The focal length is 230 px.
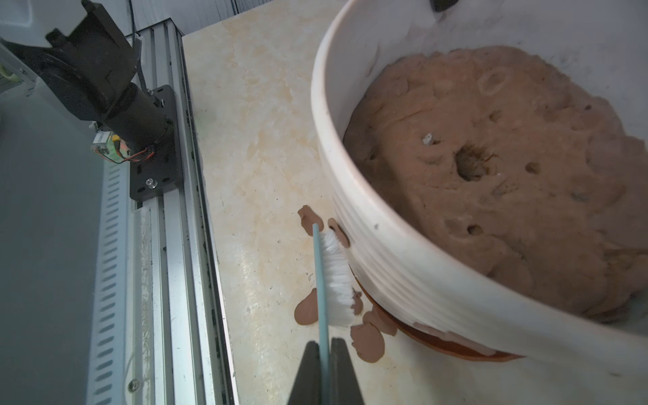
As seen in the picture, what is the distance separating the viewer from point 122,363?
9.17 inches

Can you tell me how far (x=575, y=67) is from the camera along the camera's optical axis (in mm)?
148

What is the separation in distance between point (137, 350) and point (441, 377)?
29.6 centimetres

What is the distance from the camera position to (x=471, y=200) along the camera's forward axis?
11.5cm

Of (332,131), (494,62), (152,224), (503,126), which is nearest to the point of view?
(332,131)

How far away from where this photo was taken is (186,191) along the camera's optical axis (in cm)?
30.8

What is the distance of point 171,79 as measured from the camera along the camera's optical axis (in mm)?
408

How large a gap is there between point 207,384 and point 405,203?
23.8cm

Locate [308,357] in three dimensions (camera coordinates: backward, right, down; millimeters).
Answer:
(-78, -4, 46)

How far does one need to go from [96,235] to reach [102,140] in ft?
0.38

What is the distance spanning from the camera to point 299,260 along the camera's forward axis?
0.806ft

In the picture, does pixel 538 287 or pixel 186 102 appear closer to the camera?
pixel 538 287

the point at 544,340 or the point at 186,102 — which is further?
the point at 186,102

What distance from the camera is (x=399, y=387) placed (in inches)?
7.56

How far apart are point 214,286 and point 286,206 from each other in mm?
116

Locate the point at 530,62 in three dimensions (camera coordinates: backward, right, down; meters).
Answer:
(-0.148, 0.137, -0.091)

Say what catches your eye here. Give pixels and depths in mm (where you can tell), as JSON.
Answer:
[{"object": "metal rail", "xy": [176, 245], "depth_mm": 277}, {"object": "teal brush", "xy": [334, 276]}]

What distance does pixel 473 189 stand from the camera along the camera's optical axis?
0.12 meters
